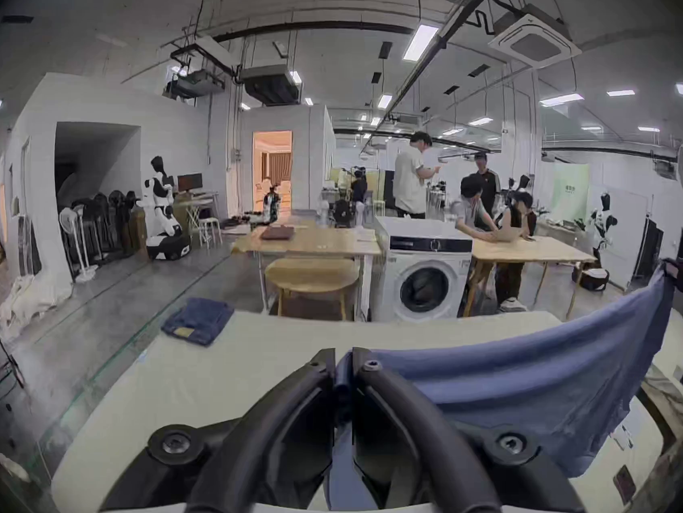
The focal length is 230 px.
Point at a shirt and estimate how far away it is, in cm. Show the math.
Location: (407, 185)
Edge pixels: (393, 179), (423, 179)
Size in the image = 423 - 393 = 30 px
Actual size: about 30.9 cm
Depth = focal length * actual size / size in the image = 230 * 30.9 / 30 = 236.9 cm
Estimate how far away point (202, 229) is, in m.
3.795
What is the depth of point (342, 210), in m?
2.686
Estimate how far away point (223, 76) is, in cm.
414.3
